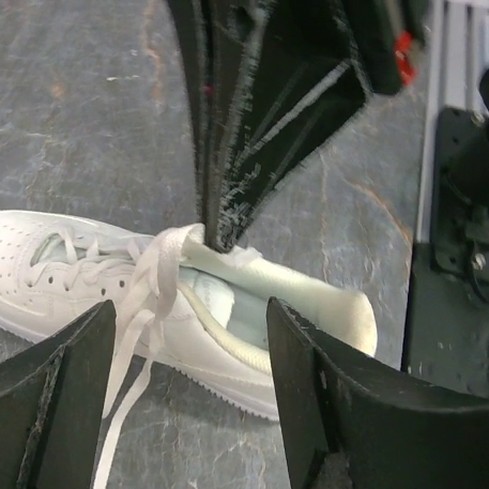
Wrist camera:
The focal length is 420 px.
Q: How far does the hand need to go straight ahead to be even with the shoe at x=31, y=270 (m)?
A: Approx. 0.075m.
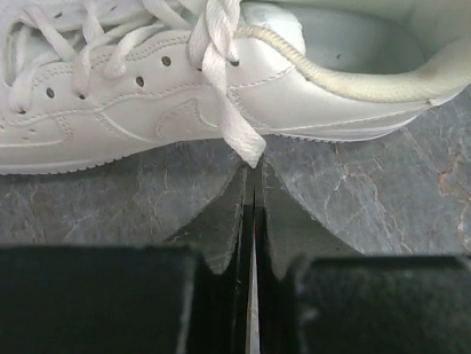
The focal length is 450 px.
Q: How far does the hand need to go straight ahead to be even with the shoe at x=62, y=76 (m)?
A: Approx. 0.040m.
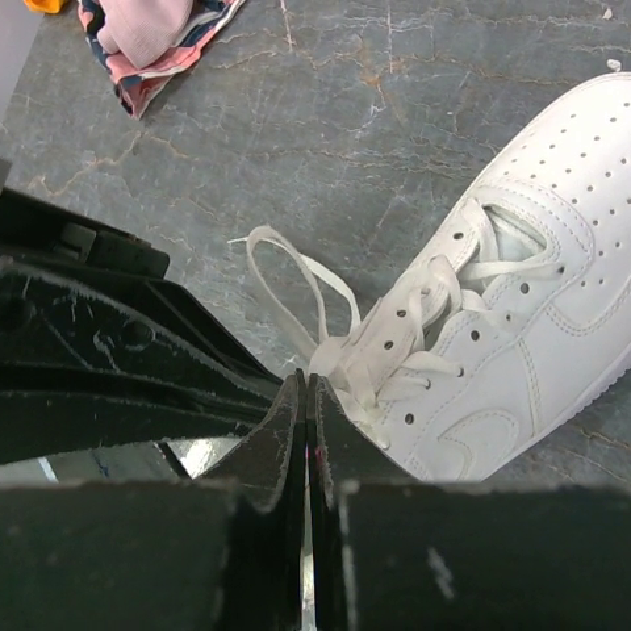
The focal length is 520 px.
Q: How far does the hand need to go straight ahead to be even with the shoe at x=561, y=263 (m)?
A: Approx. 0.053m.
